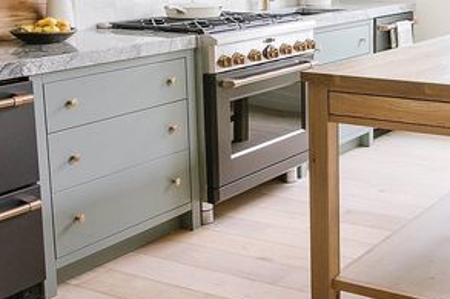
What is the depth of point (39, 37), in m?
2.820
